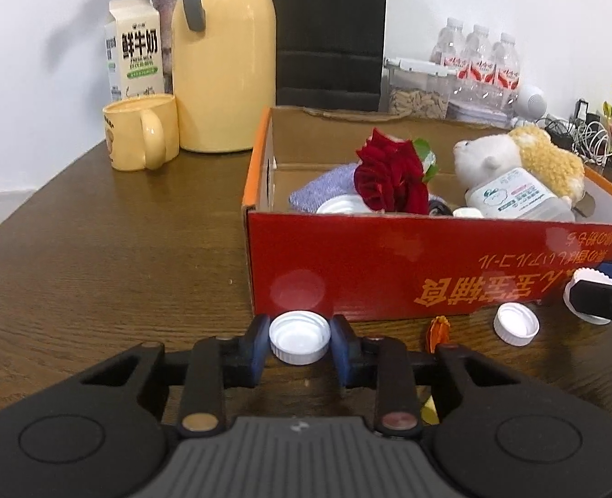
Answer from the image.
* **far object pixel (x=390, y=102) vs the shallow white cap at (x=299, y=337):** Pixel (x=390, y=102).
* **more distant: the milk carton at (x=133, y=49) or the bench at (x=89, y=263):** The milk carton.
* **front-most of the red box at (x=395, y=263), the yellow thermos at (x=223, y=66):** The red box.
